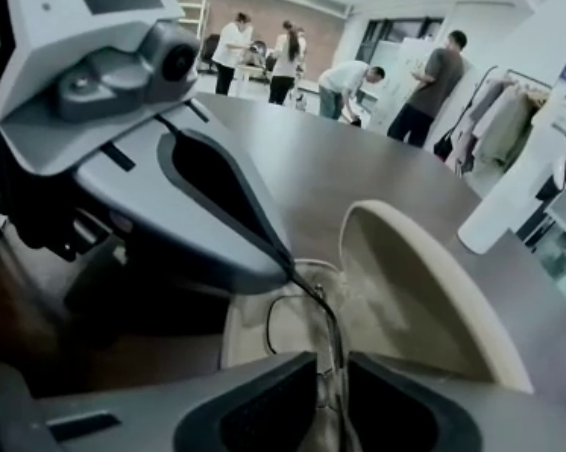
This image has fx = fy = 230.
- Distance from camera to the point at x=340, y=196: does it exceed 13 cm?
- yes
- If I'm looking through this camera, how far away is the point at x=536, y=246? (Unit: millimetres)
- 1467 mm
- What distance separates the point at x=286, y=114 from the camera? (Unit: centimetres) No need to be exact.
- 52 cm
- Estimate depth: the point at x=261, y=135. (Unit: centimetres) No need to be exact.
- 39 cm
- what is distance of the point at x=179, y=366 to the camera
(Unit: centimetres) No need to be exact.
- 12 cm
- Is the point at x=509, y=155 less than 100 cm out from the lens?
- no
